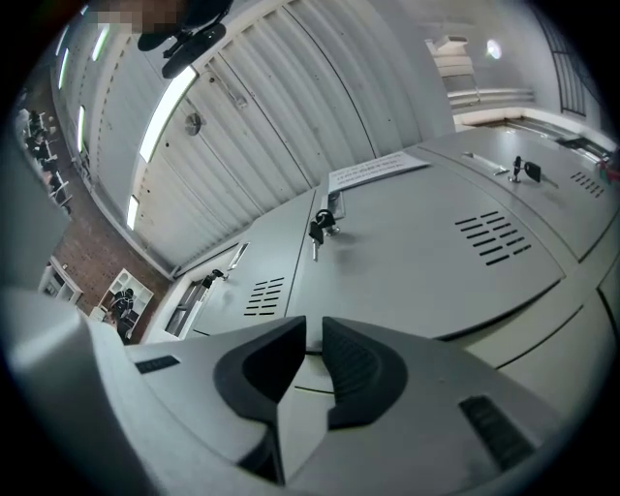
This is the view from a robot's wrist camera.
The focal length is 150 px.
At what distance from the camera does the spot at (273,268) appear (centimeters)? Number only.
25.6

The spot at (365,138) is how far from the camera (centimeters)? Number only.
111.7

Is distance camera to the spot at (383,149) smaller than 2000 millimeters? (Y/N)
Y

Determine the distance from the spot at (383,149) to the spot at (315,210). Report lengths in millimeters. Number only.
1350

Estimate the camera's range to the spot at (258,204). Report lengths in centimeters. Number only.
176.1

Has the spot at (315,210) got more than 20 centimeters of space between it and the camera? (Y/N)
Y

